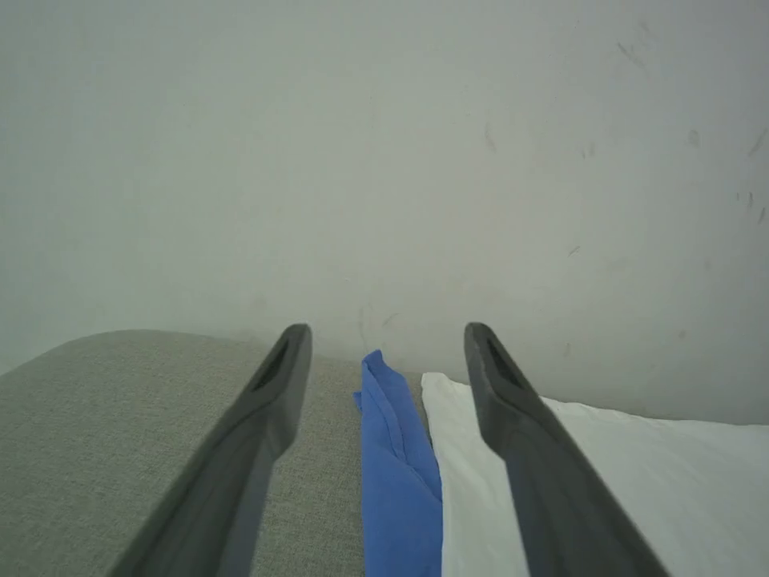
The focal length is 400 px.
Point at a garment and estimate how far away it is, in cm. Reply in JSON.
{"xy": [401, 491], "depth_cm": 22.4}
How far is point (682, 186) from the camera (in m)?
0.403
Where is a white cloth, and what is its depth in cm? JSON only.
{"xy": [750, 502], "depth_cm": 26.5}
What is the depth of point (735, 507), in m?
0.259
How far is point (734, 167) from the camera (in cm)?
38.9
